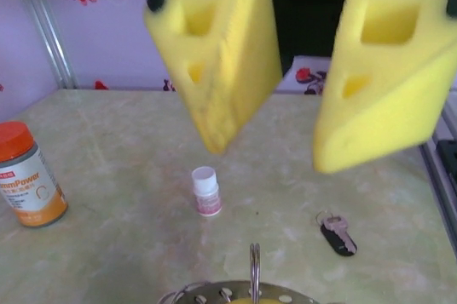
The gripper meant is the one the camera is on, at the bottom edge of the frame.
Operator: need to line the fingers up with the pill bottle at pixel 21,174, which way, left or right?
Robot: left
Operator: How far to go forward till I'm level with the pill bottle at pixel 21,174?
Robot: 22.8 cm
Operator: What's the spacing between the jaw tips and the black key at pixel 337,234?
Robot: 26.1 cm
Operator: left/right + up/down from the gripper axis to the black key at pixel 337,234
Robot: right: 8.2 cm / down: 13.2 cm
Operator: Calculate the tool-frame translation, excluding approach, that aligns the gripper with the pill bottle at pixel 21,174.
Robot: left: 23.8 cm / down: 7.7 cm
